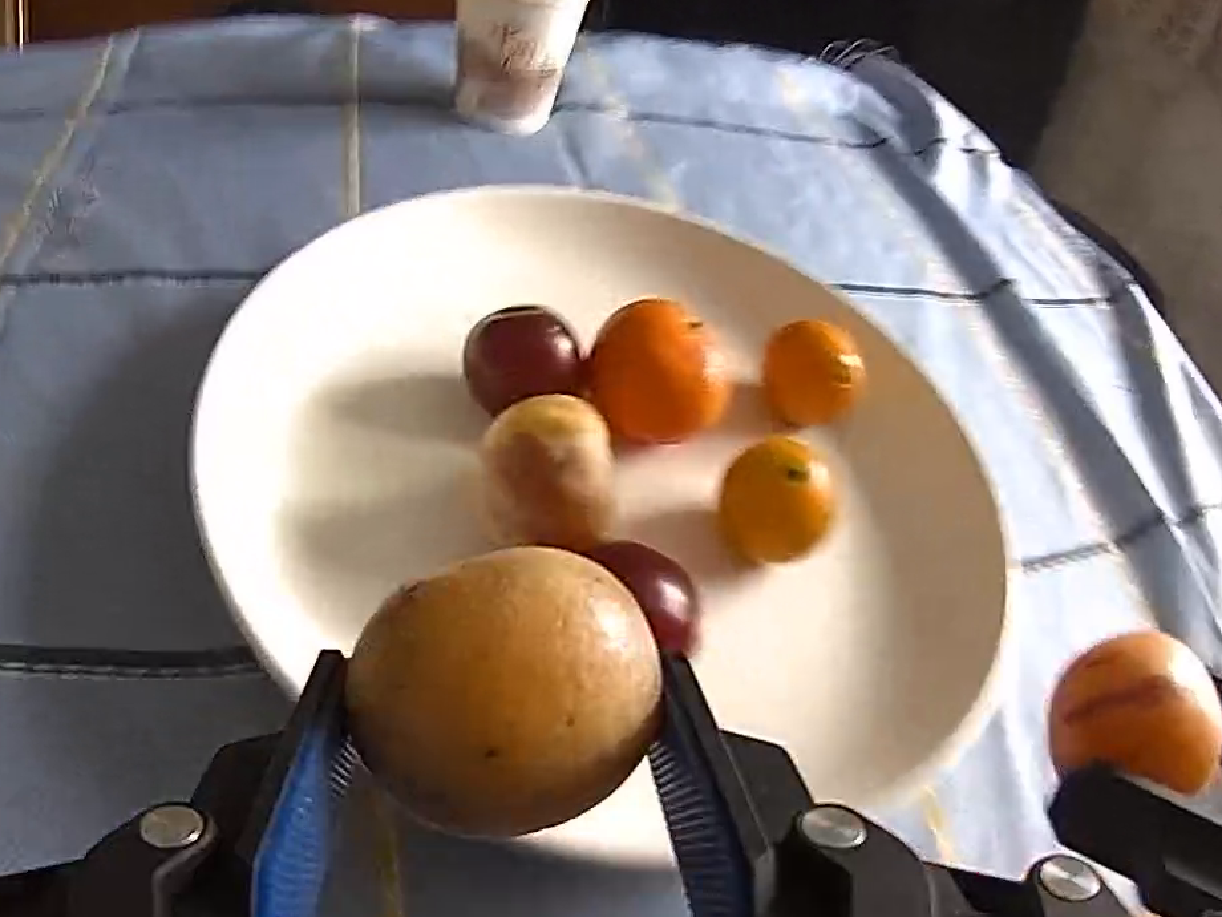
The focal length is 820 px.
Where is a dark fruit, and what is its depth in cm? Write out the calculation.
Location: (514, 355)
Opposite edges: (464, 371), (577, 341)
Apparent span = √((577 - 464)² + (371 - 341)²) = 117 px
True span ≈ 3.6 cm
Distance = focal length · true span / apparent span = 820 · 3.6 / 117 = 25.2 cm
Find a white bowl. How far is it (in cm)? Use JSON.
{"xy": [338, 427], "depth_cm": 25.3}
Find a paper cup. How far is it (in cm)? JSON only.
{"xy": [522, 7], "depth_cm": 36.1}
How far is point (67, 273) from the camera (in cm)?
29.7
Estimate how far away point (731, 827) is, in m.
0.080
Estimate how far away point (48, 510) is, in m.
0.226
